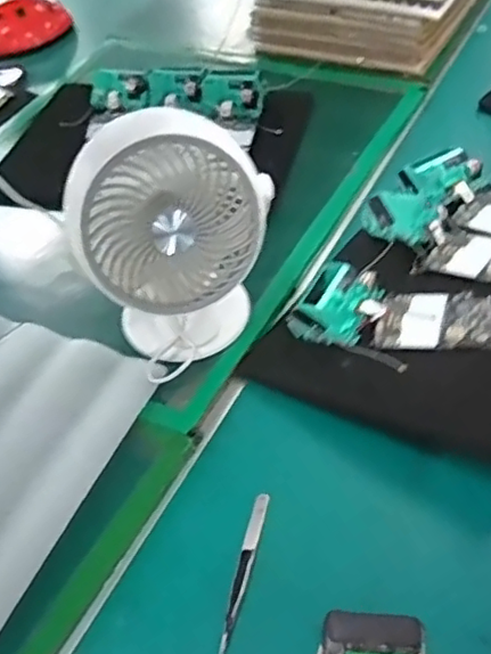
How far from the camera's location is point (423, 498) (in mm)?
464

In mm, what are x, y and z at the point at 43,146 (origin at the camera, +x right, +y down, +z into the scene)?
(-275, -236, 934)

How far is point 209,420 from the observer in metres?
0.530

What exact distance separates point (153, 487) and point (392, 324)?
9.58 inches

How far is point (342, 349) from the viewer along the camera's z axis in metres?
0.547

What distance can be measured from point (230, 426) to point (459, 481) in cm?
18.7

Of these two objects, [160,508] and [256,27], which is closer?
[160,508]

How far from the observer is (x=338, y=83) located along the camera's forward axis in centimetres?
86.5

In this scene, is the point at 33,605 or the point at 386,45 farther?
the point at 386,45

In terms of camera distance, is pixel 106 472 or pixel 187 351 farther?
pixel 187 351

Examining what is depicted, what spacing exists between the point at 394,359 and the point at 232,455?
15.2 centimetres

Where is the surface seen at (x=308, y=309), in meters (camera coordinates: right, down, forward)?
(0.053, -0.010, 0.544)

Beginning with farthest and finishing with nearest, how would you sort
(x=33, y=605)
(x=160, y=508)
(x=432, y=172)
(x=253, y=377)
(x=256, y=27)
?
(x=256, y=27) > (x=432, y=172) > (x=253, y=377) > (x=160, y=508) > (x=33, y=605)

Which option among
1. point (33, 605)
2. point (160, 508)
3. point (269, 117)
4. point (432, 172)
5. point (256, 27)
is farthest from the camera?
point (256, 27)

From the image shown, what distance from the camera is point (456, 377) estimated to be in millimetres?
493

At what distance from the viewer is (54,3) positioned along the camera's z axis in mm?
1130

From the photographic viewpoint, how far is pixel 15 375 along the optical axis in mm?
568

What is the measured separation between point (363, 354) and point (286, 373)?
66mm

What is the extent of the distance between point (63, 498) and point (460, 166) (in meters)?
0.503

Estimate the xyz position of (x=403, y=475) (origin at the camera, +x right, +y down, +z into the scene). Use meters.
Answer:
(0.123, 0.117, 0.480)

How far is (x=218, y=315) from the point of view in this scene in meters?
0.577

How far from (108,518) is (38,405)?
135 mm

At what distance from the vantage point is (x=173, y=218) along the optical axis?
487 mm
